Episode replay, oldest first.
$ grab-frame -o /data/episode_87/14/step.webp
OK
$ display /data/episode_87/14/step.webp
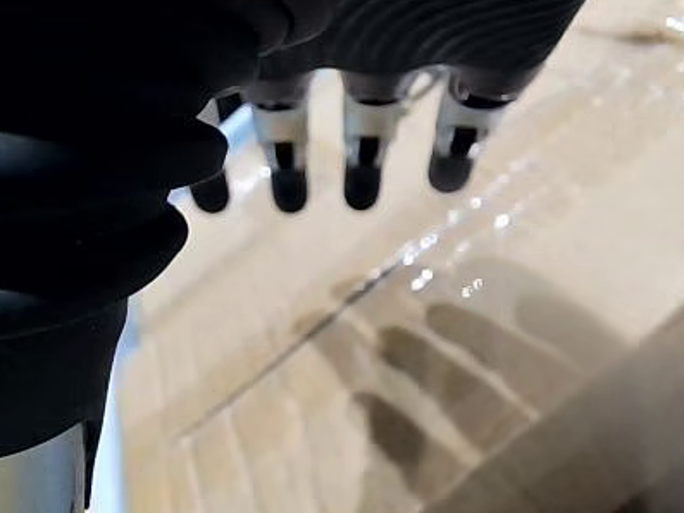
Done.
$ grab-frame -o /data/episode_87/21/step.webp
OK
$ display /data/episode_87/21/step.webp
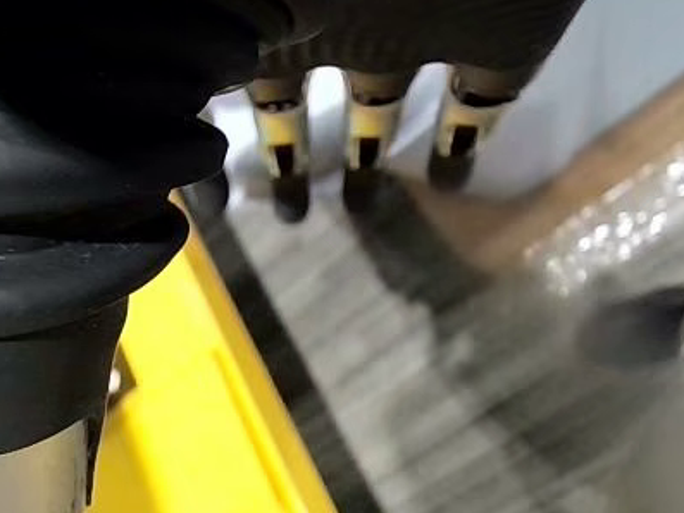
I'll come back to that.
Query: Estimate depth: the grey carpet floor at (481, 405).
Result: I'd say 579 millimeters.
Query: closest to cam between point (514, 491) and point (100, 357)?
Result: Point (100, 357) is closer to the camera.
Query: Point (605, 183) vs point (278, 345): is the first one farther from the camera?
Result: no
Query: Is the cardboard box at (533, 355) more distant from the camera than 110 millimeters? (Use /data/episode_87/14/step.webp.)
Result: yes
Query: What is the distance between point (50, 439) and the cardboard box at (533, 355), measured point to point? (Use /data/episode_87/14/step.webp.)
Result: I'd say 133 millimeters.
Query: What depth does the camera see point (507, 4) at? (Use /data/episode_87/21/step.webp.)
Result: 91 millimeters from the camera.
